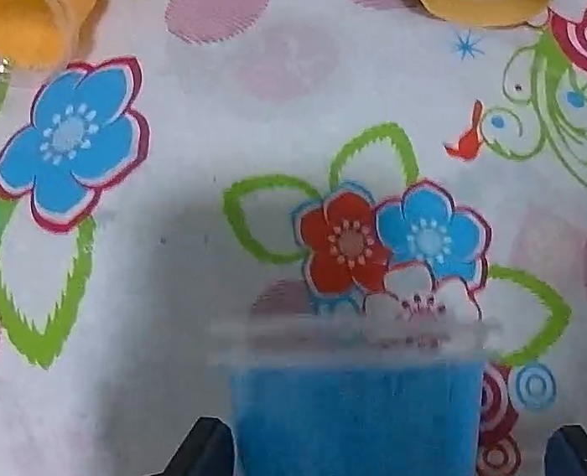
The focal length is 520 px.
3D distance between the spot at (262, 156) and the spot at (362, 84) (meters): 0.053
camera-to-spot at (343, 409) distance (meters): 0.099
distance the spot at (173, 71) to the spot at (343, 409) (meters): 0.182
camera range to the spot at (210, 194) (meters): 0.198
